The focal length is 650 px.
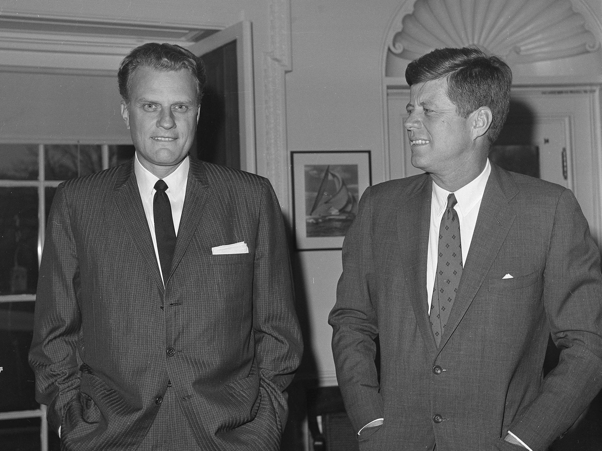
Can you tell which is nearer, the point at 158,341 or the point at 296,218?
the point at 158,341

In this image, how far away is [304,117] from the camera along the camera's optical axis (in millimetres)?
3961

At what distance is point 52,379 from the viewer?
2049 mm

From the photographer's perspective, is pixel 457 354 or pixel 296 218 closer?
pixel 457 354

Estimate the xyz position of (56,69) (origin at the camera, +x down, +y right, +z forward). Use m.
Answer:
(-0.99, -1.55, 4.12)

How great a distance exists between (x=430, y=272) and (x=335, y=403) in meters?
1.99

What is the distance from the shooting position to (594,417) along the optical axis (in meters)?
3.99

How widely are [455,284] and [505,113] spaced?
2.11 feet

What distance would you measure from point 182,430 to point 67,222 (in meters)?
0.74

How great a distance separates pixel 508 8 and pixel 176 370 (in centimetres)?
348

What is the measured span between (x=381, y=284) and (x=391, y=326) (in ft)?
0.48

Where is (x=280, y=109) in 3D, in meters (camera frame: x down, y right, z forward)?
(-0.70, -0.12, 3.89)

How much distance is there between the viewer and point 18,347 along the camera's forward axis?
4059 millimetres

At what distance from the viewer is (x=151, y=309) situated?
1928 mm

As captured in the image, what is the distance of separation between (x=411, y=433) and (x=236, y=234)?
82 centimetres

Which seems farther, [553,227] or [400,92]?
[400,92]

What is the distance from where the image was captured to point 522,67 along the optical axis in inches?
175

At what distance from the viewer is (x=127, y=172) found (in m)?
2.14

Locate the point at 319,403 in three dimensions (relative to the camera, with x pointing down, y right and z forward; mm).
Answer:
(1053, 110, 3832)

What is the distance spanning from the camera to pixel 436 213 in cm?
215

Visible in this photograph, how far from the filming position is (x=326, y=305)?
4.01 metres
